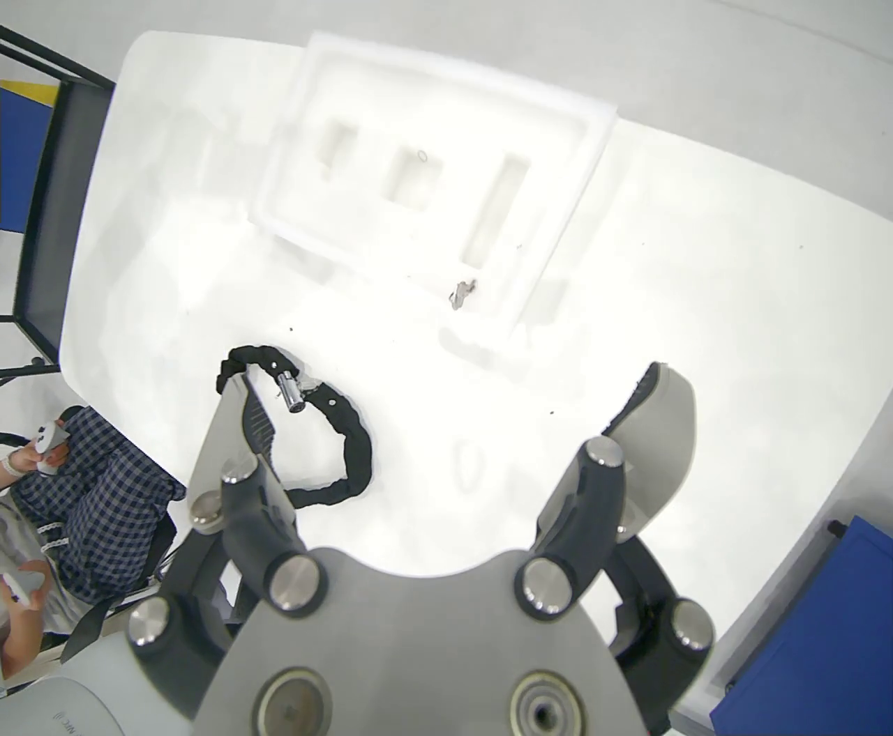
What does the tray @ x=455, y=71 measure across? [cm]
about 19.6 centimeters
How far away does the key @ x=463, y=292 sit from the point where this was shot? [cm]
about 29.6 centimeters
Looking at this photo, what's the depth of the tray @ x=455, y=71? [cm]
about 28.2 centimeters
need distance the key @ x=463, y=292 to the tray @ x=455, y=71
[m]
about 0.196 meters
